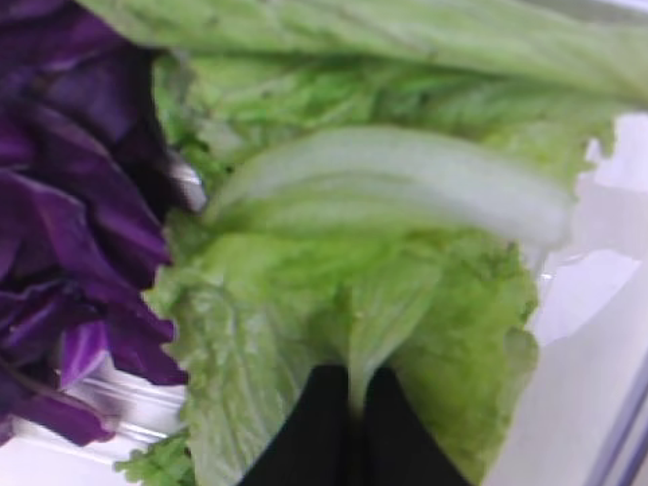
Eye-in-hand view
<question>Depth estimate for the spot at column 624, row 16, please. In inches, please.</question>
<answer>About 2.9 inches from the camera.</answer>
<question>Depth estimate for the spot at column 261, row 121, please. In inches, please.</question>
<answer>3.7 inches from the camera.</answer>
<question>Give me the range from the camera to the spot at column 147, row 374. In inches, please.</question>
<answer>Maybe 5.3 inches.</answer>
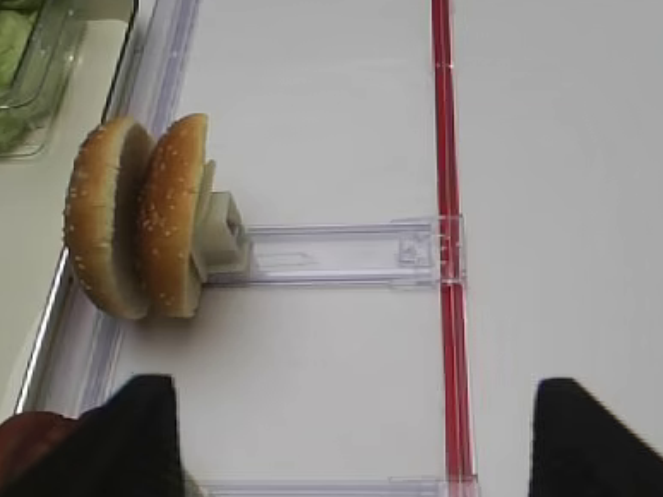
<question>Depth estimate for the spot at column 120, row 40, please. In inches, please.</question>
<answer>About 20.8 inches from the camera.</answer>
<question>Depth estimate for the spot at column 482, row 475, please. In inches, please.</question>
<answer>13.6 inches from the camera.</answer>
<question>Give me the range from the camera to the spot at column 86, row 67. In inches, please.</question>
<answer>Maybe 20.4 inches.</answer>
